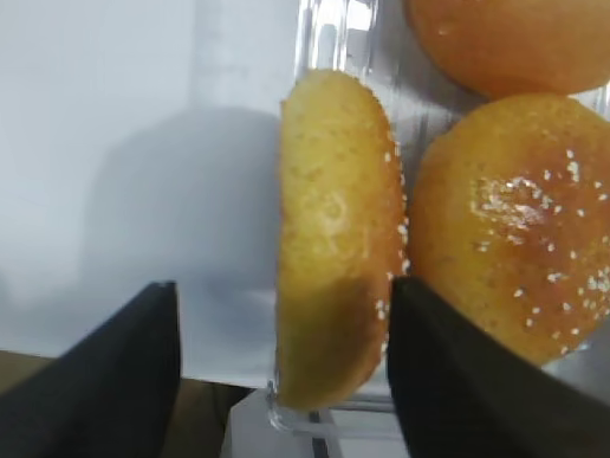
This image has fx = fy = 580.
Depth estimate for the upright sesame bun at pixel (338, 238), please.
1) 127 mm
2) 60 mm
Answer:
1)
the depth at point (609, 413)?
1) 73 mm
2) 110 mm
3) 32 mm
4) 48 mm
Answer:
1)
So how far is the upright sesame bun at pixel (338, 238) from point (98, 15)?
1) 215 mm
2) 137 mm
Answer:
2)
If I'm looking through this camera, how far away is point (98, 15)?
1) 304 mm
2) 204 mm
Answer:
2)
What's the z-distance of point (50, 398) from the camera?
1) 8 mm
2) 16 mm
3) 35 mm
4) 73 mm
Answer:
4)
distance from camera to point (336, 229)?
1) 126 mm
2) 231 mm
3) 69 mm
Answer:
1)
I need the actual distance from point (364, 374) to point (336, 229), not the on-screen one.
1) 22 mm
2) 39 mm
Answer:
2)
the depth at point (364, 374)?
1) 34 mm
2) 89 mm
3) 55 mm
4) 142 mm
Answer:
4)
